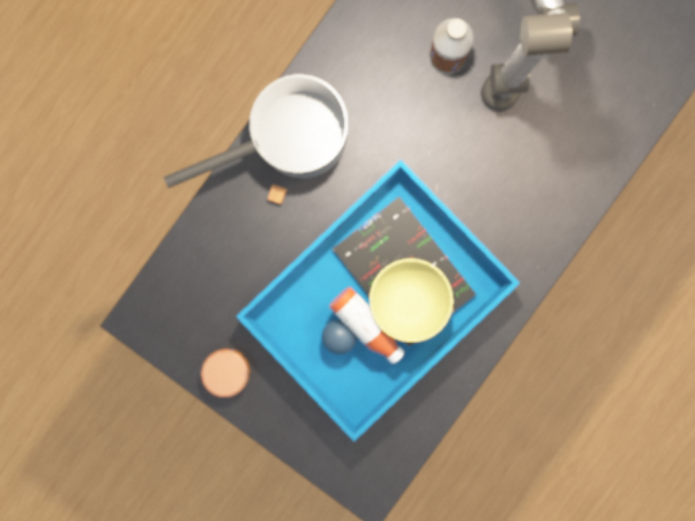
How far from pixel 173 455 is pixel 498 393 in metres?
0.939

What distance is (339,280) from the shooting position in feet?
4.546

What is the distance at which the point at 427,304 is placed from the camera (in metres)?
1.345

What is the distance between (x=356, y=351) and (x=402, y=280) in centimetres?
16.0

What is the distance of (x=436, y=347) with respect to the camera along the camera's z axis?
1.377 meters

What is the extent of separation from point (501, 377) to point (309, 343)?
2.937 feet

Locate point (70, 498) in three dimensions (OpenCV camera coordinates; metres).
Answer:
(-0.790, 0.680, 2.136)

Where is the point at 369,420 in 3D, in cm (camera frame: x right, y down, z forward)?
(3.8, 27.9, 130.6)

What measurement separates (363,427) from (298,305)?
0.827 ft

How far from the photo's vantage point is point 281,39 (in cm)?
214.9

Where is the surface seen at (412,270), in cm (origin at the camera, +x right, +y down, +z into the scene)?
(11.6, 1.8, 133.5)

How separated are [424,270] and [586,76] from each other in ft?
1.555

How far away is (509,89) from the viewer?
126.8cm

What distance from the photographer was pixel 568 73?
138.4cm

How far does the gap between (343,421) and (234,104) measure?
1153 mm

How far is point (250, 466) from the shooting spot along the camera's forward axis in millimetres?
2121

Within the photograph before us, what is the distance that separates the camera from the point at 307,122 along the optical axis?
139.4cm

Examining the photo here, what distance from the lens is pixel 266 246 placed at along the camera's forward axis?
1.395 meters
